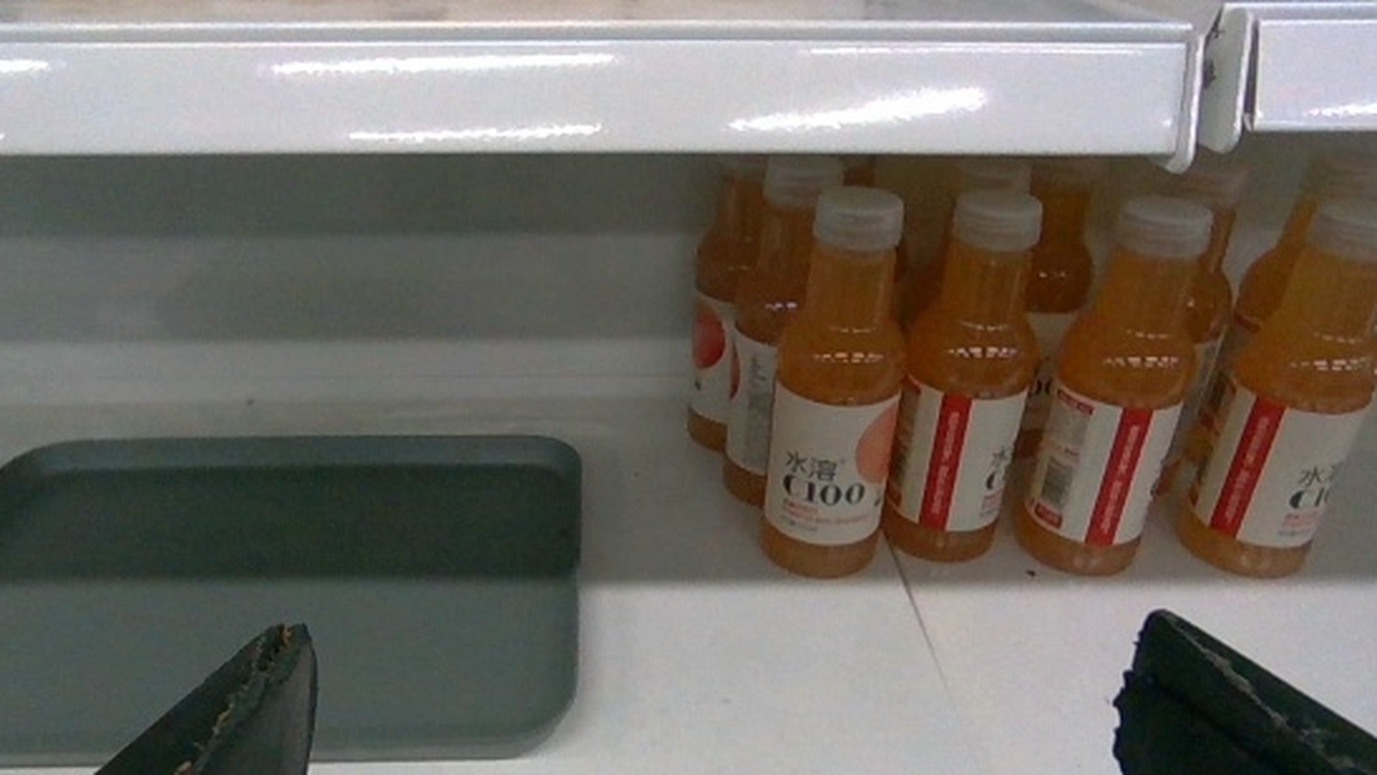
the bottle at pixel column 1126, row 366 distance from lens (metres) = 0.486
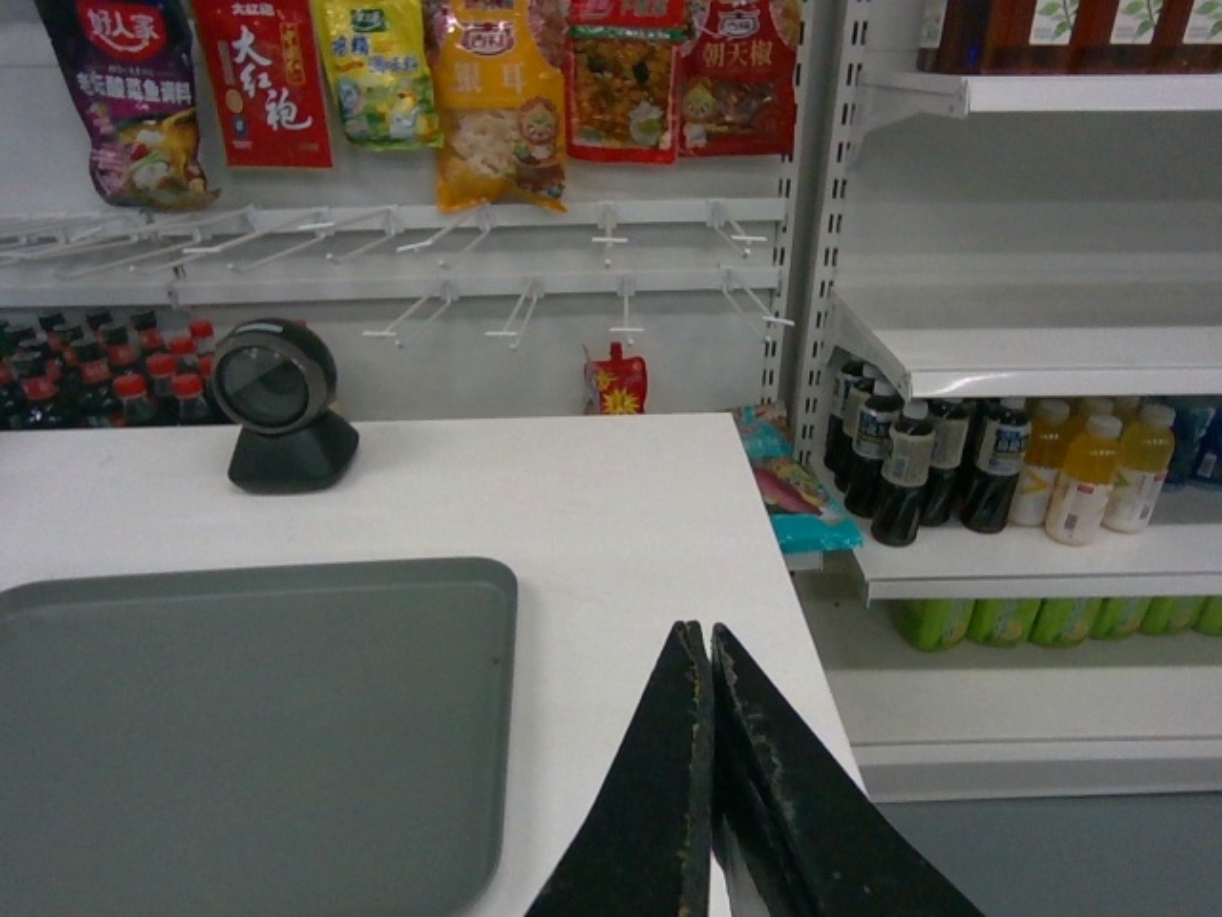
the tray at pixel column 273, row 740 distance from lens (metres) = 0.407
